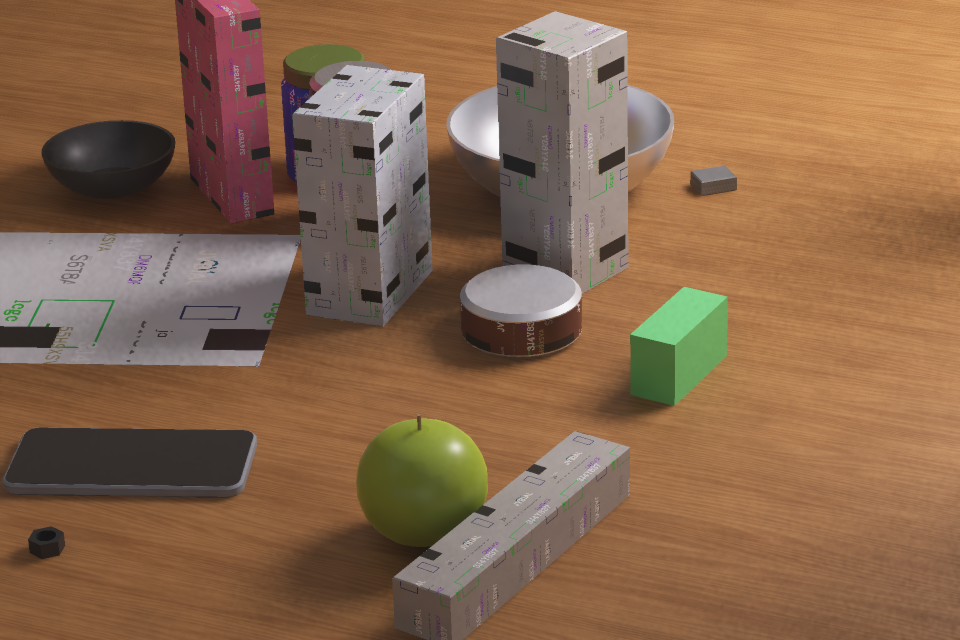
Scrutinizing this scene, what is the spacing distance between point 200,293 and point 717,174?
420 mm

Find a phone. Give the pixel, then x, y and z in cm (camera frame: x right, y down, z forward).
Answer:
(131, 462), at (-22.4, 9.2, 171.1)

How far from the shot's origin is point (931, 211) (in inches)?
79.87

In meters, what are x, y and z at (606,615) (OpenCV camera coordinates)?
(0.074, 0.173, 1.554)

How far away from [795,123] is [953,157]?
0.461 feet

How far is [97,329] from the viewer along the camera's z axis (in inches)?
74.64

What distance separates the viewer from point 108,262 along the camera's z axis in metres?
1.992

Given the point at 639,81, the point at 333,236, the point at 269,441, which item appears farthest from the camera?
the point at 639,81

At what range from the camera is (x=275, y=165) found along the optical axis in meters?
2.143

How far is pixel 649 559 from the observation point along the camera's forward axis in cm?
160.6

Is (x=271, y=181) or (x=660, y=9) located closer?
(x=271, y=181)

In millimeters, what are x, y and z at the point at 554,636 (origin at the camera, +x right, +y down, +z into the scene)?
(43, 183, 1536)

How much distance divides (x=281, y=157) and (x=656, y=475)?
0.585 m

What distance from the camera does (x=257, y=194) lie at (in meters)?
2.045

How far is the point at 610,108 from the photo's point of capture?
1.883m

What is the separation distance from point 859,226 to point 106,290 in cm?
56.6

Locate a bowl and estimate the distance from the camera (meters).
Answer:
[109, 157], 2.143 meters

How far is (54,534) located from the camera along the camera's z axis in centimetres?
163.6

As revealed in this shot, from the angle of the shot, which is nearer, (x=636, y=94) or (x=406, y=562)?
(x=406, y=562)
